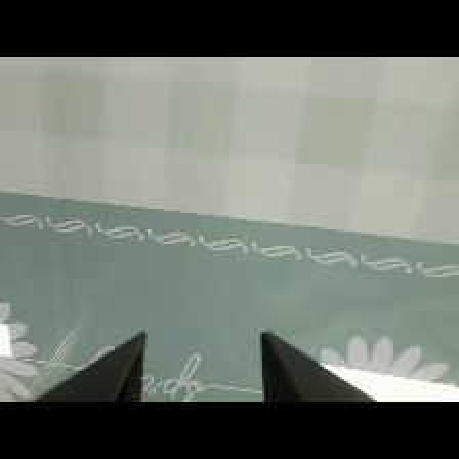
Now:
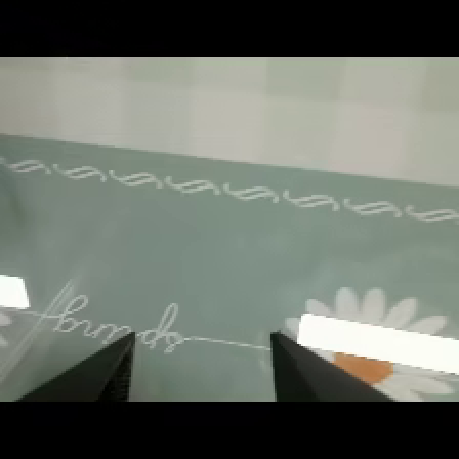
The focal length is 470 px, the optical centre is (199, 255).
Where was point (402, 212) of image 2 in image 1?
[413, 268]
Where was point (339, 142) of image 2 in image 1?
[353, 206]
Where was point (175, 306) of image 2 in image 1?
[197, 357]
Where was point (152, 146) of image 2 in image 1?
[183, 208]
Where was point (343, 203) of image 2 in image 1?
[359, 260]
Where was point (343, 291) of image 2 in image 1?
[355, 340]
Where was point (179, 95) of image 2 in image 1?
[210, 163]
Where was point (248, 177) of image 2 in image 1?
[270, 236]
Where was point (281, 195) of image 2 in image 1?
[300, 253]
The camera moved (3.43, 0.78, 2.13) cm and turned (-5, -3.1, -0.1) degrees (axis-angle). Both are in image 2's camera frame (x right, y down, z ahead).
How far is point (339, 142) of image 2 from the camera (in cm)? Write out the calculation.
Match in image 1: (353, 206)
Lens distortion: small
Without the rotation = (353, 206) rotated by (5, 3.1, 0.1) degrees = (384, 163)
Parallax in x = 384 - 339 = 45 px
Pixels from centre = 384 - 199 = 185 px
Depth = (focal length * move right - pixels from centre * move ahead) / parallax = (470 * 3.43 - 185 * 2.13) / 45 = (1612.1 - 394.05) / 45 = 1218.05 / 45 = 27.1 cm
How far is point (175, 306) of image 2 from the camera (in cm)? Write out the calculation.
Match in image 1: (197, 357)
Lens distortion: small
Without the rotation = (197, 357) rotated by (5, 3.1, 0.1) degrees = (222, 315)
Parallax in x = 222 - 175 = 47 px
Pixels from centre = 222 - 199 = 23 px
Depth = (focal length * move right - pixels from centre * move ahead) / parallax = (470 * 3.43 - 23 * 2.13) / 47 = (1612.1 - 48.99) / 47 = 1563.11 / 47 = 33.3 cm
